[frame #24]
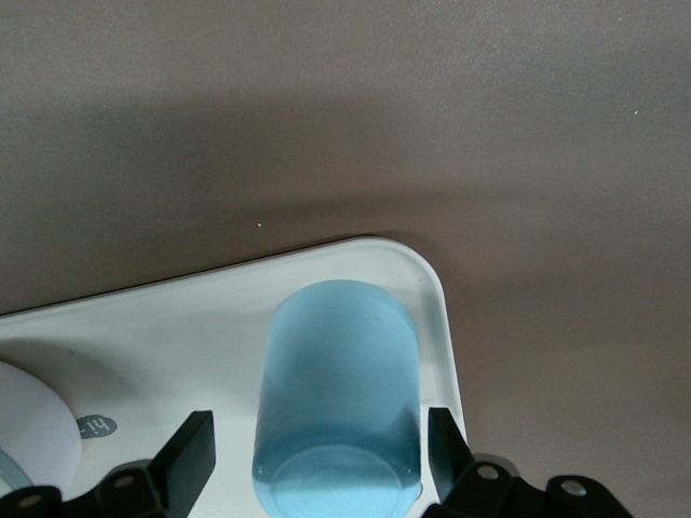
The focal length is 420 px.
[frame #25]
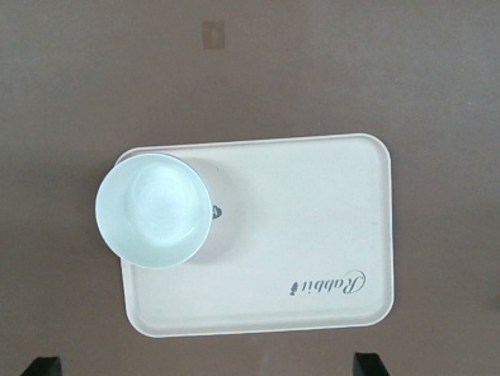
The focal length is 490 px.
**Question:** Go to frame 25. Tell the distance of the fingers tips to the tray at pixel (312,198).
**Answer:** About 39.8 cm

